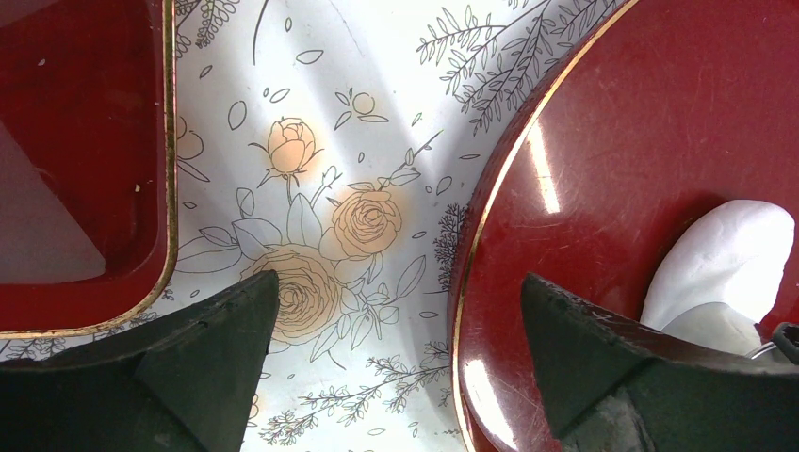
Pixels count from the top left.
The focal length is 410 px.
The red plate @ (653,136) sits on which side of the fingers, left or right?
right
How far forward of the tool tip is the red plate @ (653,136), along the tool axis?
6.7 cm
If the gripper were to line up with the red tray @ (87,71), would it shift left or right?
left
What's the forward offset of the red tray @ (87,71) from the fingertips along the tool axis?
2.9 cm
